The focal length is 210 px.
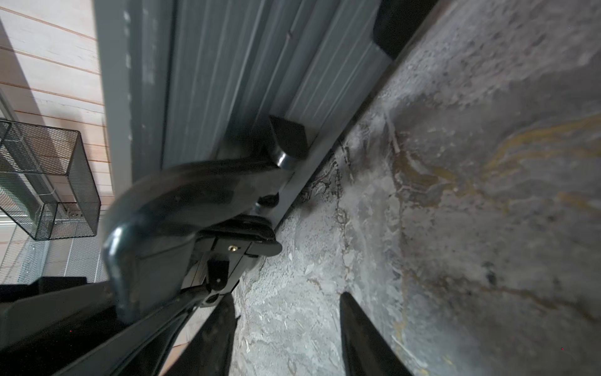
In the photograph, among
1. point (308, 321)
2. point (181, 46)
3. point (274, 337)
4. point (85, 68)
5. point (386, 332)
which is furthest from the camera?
point (85, 68)

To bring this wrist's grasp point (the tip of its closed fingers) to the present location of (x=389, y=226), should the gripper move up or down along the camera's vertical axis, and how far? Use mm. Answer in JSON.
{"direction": "up", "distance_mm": 31}

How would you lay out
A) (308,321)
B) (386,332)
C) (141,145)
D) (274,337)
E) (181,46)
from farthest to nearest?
(274,337) → (308,321) → (386,332) → (141,145) → (181,46)

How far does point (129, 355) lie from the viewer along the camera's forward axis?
4.00 inches

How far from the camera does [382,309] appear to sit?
0.113 meters

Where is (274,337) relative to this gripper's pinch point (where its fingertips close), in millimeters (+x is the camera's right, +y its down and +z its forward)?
(-14, 91, 115)

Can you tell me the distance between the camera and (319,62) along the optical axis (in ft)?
0.279

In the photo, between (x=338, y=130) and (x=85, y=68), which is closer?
(x=338, y=130)

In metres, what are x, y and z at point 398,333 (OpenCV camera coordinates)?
(0.055, 0.069, 0.105)

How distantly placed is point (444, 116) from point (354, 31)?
51 mm

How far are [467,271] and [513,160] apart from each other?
4.1 cm

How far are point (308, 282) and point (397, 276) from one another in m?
0.079

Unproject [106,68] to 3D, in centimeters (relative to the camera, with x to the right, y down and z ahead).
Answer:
(-5.6, -3.4, 6.4)

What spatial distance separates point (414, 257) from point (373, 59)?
8.7 centimetres

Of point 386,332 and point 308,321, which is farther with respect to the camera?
point 308,321

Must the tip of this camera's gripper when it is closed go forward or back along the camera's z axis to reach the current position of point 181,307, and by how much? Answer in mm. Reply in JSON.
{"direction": "forward", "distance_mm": 27}

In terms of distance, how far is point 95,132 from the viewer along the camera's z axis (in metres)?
0.521

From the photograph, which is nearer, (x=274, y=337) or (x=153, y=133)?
(x=153, y=133)

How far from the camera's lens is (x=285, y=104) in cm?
9.4

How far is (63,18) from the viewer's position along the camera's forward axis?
1.137ft

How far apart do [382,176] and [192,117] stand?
97 millimetres

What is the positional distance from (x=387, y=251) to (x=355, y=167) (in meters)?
0.048

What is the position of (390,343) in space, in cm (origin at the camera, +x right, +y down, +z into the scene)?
(5.3, 7.6, 10.8)

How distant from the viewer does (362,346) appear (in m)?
0.068

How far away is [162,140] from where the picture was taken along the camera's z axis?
8.7cm

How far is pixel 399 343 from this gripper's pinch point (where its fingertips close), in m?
0.060

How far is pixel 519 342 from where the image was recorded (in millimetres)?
71
